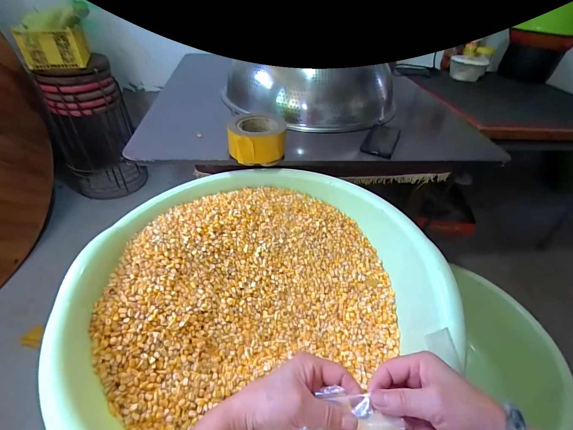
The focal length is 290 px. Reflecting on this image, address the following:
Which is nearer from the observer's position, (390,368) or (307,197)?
(390,368)

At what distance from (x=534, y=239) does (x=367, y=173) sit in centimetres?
120.3

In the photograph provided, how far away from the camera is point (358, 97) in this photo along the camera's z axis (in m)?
0.871

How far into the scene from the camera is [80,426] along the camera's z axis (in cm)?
34.6

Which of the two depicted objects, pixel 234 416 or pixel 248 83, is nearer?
pixel 234 416

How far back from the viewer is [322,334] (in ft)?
1.807

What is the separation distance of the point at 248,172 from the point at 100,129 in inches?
40.70

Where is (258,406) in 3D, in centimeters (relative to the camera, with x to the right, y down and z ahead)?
(-2.6, 17.3, 26.6)

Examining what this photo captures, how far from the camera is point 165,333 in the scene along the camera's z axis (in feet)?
1.509

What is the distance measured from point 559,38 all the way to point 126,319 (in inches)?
72.04

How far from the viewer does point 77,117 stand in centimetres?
120.1

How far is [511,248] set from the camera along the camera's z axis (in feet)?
4.986

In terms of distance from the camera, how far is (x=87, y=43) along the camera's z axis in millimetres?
1253

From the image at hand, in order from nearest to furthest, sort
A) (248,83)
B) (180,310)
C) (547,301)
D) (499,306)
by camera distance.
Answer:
(180,310) → (248,83) → (499,306) → (547,301)

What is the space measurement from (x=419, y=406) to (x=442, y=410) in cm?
1.7

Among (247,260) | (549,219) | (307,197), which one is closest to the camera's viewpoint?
(247,260)

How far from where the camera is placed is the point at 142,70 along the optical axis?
57.15 inches

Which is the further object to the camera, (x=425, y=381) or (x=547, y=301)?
(x=547, y=301)

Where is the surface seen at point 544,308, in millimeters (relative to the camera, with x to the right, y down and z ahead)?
(1060, 385, 1209)

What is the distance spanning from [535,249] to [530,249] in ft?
0.061

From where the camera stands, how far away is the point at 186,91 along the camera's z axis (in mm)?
921

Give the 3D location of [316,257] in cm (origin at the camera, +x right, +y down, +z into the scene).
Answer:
(6.2, 8.6, 59.9)

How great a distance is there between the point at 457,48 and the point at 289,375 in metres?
1.667
